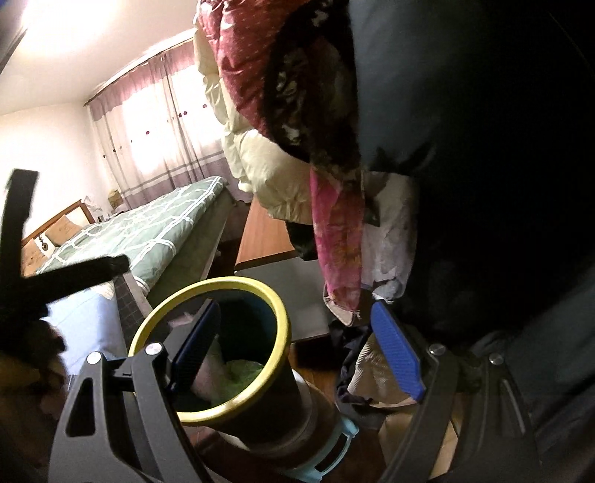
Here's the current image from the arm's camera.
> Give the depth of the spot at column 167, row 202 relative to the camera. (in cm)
roughly 167.7 cm
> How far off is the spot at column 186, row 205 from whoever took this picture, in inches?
roughly 53.3 in
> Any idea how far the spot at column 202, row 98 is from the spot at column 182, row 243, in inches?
roughly 89.7 in
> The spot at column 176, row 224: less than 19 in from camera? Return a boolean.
false
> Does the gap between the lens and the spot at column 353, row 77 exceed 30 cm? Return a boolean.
false
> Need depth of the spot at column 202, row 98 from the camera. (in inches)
roughly 89.4 in
